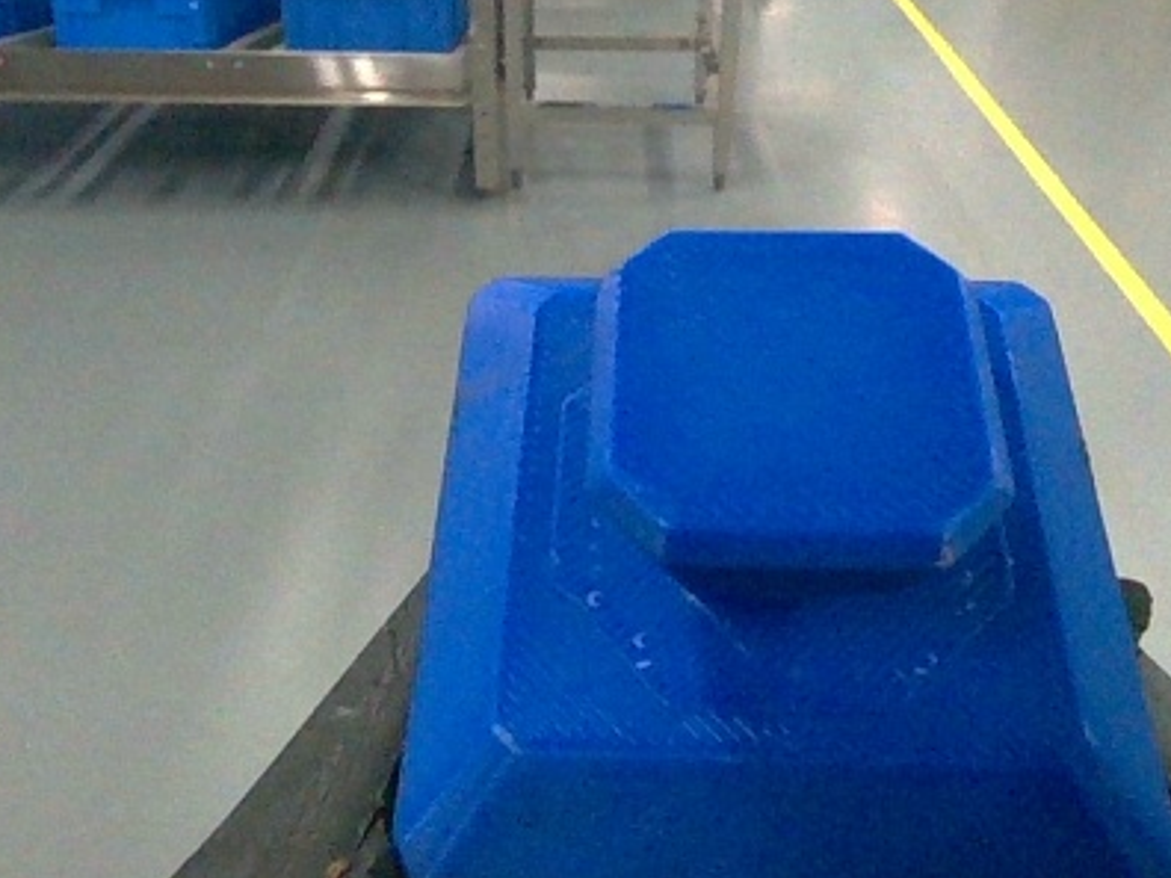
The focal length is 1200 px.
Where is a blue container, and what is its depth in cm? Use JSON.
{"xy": [785, 746], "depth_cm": 6.3}
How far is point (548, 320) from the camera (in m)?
0.082
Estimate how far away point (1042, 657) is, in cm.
6.6
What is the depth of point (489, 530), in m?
0.071
